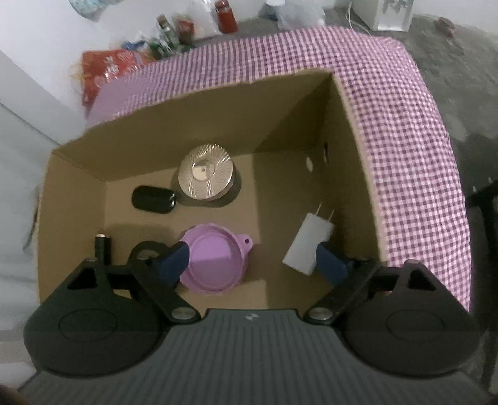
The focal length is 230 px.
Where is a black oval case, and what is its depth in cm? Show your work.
Location: (153, 199)
Edges: (152, 213), (155, 186)
Size in the image = √((155 − 152)² + (213 − 186)²) = 27 px
Real size ≈ 3.0 cm
Distance = focal length × real size / size in the image = 230 × 3.0 / 27 = 25.6 cm
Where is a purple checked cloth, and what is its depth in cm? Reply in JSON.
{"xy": [405, 125], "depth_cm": 22.1}
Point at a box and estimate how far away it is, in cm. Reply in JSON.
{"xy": [280, 109], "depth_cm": 18.2}
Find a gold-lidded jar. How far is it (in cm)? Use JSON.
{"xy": [205, 176], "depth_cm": 20.3}
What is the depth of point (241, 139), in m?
0.222
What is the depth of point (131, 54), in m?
0.839
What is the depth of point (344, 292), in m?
0.067
